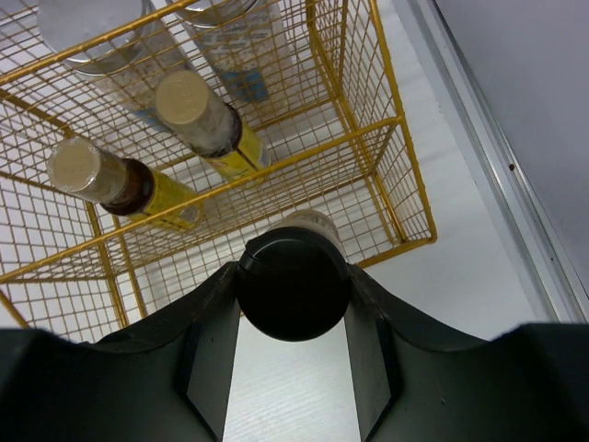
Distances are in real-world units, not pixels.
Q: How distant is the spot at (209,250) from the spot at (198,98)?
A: About 20.4 cm.
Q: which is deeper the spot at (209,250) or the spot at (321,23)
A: The spot at (209,250).
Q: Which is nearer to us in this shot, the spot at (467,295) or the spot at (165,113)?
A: The spot at (165,113).
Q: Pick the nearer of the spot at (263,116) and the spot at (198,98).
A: The spot at (198,98).
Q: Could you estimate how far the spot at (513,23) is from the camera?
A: About 30.7 cm.
